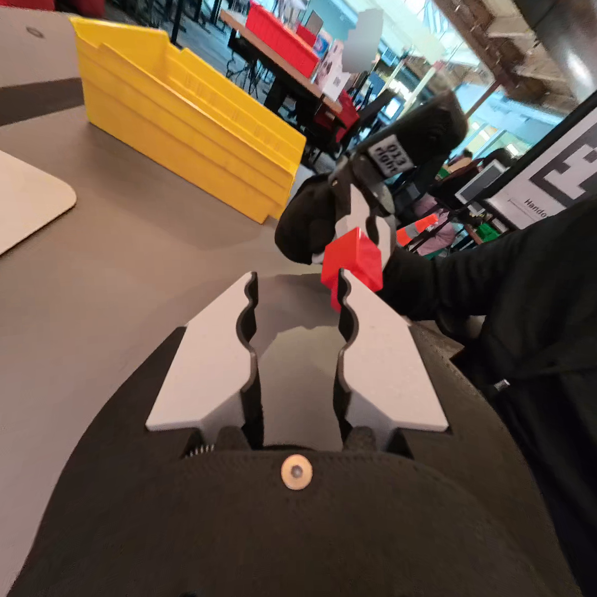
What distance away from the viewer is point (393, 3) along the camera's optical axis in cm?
468.1

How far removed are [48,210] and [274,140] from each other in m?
0.396

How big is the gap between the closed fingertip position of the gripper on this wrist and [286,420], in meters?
0.160

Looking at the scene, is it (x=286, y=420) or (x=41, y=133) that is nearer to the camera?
(x=286, y=420)

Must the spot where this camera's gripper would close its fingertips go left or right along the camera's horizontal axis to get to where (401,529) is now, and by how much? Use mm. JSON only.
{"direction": "right", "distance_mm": 17}

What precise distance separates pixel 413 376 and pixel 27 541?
0.680 ft

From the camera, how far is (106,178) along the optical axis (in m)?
0.296

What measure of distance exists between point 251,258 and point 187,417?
30.4 cm

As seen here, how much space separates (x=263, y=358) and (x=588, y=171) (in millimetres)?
745

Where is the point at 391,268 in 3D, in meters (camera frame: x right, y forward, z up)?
(0.161, 0.432, 0.052)

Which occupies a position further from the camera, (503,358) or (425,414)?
(503,358)

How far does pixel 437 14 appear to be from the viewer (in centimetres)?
462.7

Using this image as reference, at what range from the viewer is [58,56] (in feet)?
1.275

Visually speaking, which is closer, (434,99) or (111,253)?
(434,99)

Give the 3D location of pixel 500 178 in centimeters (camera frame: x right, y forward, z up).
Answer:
(48.4, 60.0, 28.6)

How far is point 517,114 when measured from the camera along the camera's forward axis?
16.203 ft

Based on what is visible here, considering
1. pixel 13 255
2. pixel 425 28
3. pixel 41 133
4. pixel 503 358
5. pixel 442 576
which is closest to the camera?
pixel 442 576

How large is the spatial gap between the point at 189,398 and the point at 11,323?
20.1 centimetres

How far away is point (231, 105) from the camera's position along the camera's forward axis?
0.464 m

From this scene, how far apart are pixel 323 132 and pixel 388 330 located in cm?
251.3

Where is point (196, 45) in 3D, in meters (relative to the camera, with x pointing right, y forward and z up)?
(-1.435, 3.541, 3.571)

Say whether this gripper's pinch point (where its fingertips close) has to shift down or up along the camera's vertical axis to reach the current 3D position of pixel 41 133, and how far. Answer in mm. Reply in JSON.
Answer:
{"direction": "up", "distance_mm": 172}

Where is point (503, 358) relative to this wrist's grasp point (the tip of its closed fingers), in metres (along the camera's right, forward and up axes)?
(0.281, 0.191, -0.097)

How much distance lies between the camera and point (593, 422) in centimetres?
25.2

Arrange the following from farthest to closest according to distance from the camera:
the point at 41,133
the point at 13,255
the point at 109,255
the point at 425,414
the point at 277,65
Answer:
the point at 277,65 → the point at 41,133 → the point at 109,255 → the point at 13,255 → the point at 425,414

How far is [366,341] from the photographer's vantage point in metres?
0.085

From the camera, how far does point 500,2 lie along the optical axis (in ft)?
13.304
